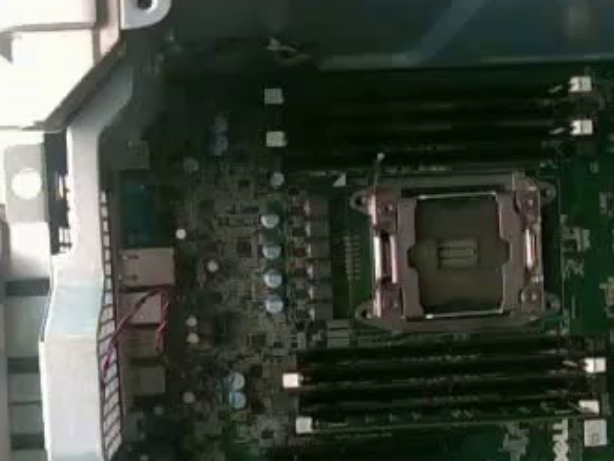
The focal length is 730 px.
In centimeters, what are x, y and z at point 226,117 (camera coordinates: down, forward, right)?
(-5.4, 35.8, -3.9)

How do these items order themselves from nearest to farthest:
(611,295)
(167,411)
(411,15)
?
(411,15) → (167,411) → (611,295)

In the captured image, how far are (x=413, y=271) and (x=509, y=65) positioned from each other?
0.112m

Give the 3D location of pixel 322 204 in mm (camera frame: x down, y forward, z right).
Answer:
(-12, 356, 7)

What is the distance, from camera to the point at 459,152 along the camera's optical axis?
0.367 m

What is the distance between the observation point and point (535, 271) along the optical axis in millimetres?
364

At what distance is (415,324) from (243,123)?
0.130 metres

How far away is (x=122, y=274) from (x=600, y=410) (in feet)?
0.790

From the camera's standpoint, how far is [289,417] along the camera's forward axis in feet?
1.165

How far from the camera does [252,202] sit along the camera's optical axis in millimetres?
359

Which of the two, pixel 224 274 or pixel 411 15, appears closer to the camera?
pixel 411 15

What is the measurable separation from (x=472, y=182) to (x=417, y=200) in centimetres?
3.0

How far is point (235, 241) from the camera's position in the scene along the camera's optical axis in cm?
35.7

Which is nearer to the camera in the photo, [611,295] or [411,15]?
[411,15]

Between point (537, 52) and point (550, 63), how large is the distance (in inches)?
0.64

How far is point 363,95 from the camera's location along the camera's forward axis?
14.32 inches

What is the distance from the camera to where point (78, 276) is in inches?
8.54

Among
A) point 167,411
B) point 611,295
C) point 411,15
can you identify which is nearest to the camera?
point 411,15

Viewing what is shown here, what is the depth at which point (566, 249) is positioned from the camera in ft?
1.218

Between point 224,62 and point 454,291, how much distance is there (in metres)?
0.155

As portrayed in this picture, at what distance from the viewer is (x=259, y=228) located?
35.8 centimetres

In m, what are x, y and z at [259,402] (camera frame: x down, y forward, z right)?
(0.085, 0.355, -0.023)

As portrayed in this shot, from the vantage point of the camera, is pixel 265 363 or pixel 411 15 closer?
pixel 411 15
